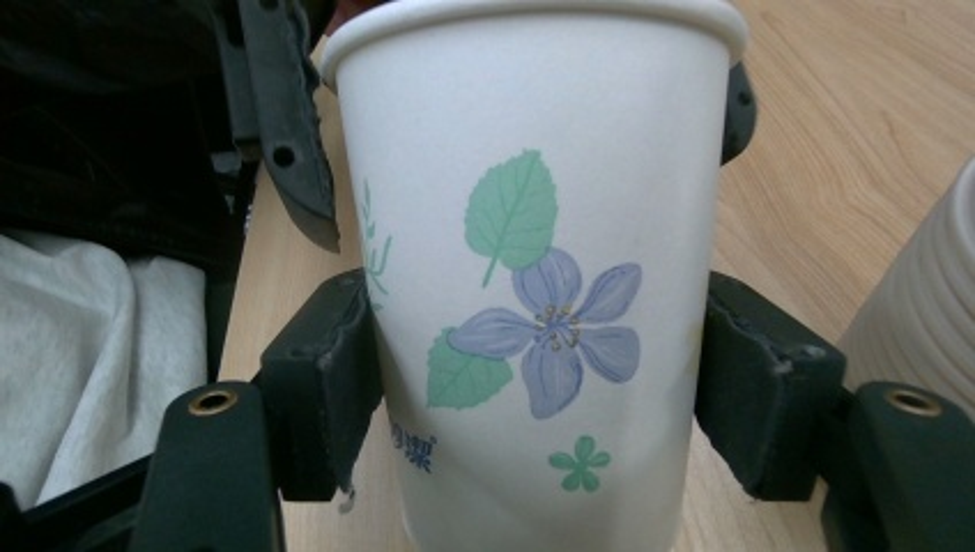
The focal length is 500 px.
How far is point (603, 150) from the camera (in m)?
0.061
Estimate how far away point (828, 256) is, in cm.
20.9
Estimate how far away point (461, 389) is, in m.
0.072
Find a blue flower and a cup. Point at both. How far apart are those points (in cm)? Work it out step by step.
Blue flower: pixel (566, 339), depth ≈ 6.7 cm
Cup: pixel (532, 109), depth ≈ 5.9 cm
Gap across the image ≈ 2.9 cm
Depth gap = 6.7 - 5.9 = 0.8 cm
Distance = √(gap across the image² + depth gap²) = √(2.9² + 0.8²) = 3.0 cm
